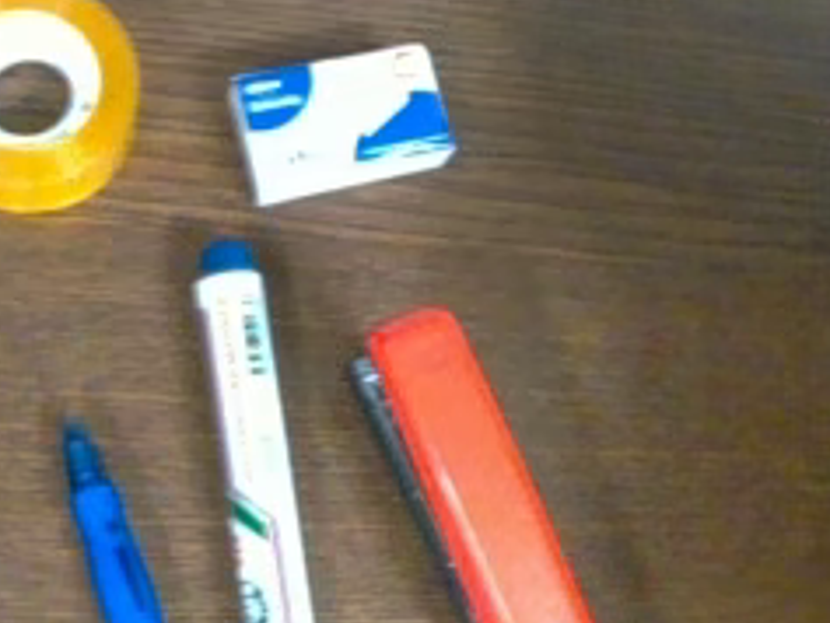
the yellow tape roll at (x=12, y=22) depth (from camera): 28.0 cm.
the box at (x=341, y=117) max extent: 5.2 cm.
the box at (x=341, y=117) - width: 3.2 cm.
distance camera to the box at (x=341, y=117): 29.1 cm.
range the yellow tape roll at (x=12, y=22) to the box at (x=341, y=117): 8.5 cm.
